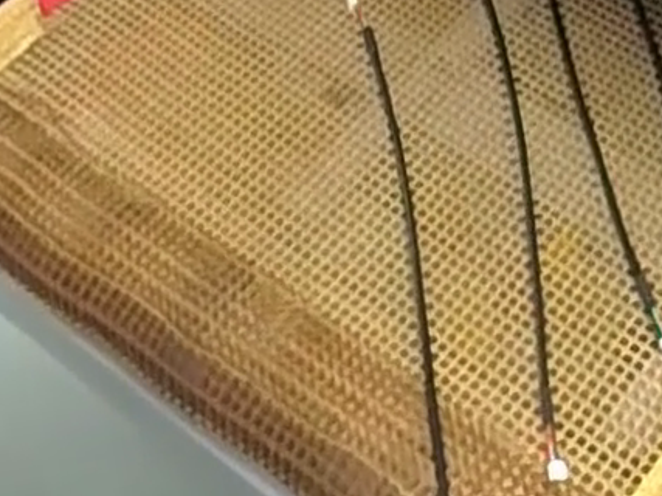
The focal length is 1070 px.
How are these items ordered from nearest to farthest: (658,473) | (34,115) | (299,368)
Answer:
(658,473), (299,368), (34,115)

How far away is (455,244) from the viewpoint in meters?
0.435

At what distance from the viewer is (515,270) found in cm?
42.5

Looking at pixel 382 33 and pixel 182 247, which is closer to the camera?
pixel 182 247

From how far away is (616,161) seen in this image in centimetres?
44.9

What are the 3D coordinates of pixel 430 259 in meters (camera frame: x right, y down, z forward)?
(0.040, 0.005, 0.433)

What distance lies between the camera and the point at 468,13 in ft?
1.646

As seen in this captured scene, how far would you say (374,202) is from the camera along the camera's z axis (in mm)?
451

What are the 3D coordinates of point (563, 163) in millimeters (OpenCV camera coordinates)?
(99, -36, 451)

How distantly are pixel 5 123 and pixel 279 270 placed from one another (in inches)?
5.81

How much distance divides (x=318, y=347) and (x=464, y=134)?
0.118m

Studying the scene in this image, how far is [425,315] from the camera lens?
0.419 metres

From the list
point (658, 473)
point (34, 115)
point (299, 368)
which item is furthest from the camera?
point (34, 115)

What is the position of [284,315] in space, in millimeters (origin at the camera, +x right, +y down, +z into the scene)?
(-18, 27, 427)

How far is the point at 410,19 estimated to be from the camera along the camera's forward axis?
1.645ft

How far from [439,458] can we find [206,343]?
0.103 m

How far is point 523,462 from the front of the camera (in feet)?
1.248

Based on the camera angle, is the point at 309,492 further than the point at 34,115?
No

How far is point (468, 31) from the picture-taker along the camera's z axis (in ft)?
1.625

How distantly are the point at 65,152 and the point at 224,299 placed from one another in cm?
10.5

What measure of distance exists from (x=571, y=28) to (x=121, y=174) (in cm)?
21.3

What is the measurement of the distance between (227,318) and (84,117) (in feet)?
0.412

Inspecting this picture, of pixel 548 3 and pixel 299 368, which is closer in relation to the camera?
pixel 299 368
